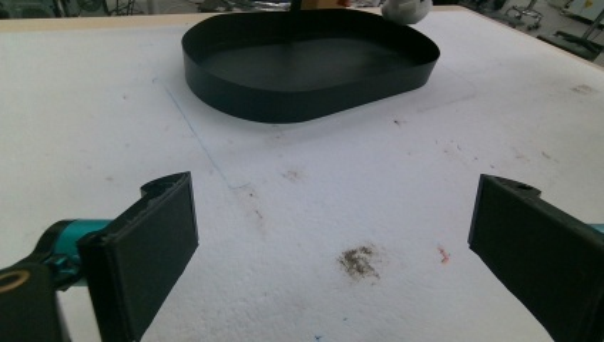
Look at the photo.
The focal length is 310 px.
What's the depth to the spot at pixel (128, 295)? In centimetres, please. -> Around 6.1cm.
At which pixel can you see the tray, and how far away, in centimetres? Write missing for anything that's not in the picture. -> (306, 100), 25.3cm
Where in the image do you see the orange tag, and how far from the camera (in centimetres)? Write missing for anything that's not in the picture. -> missing
